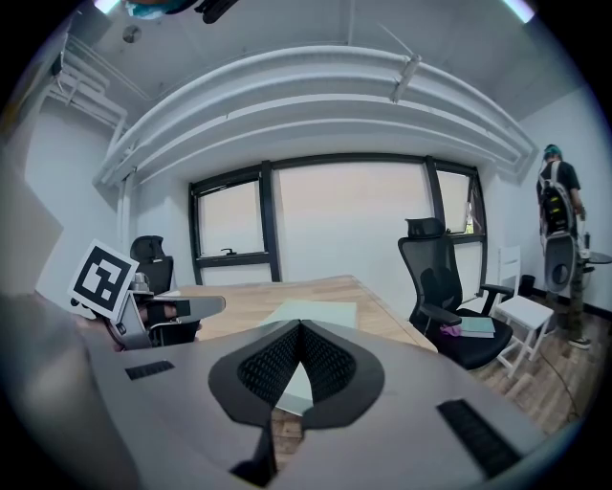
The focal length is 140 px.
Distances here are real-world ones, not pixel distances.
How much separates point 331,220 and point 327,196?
210mm

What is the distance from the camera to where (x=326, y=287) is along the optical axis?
72.5 cm

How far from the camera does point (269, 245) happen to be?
46.12 inches

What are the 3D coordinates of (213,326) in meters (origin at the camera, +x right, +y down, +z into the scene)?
(-0.305, 0.269, 0.405)

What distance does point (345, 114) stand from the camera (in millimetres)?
845

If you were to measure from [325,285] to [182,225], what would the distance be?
1.39m

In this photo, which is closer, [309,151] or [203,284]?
[309,151]

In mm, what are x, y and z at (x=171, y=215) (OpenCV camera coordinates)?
(-1184, -278, 1010)

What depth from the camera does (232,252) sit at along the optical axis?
127.4 centimetres

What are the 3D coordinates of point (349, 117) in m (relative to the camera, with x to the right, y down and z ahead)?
(0.344, -0.992, 0.864)

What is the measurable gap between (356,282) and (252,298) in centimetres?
53.7

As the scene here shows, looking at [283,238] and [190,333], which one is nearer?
[190,333]

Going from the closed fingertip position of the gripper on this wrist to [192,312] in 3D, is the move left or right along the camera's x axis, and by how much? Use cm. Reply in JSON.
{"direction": "left", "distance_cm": 11.5}

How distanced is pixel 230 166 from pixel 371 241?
4.640ft

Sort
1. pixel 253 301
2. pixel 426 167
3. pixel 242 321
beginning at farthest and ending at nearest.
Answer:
pixel 426 167
pixel 253 301
pixel 242 321

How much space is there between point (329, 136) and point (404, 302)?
5.145 feet

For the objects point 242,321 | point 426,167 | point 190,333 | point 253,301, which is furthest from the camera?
point 426,167

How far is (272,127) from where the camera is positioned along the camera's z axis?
35.93 inches

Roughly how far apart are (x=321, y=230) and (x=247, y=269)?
29.47 inches

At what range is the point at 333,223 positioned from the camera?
1.20 m

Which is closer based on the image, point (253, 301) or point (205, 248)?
point (253, 301)

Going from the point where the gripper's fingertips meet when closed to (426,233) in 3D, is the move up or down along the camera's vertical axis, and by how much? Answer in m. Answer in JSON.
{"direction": "up", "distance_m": 0.148}

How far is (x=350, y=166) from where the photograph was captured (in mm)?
1164

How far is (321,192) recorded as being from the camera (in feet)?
3.92

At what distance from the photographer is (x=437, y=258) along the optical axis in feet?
2.47

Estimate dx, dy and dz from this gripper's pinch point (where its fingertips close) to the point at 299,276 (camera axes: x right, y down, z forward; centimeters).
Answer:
(-3.4, 20.1, 113.6)

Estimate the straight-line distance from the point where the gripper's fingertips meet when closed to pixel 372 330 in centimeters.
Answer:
33.3
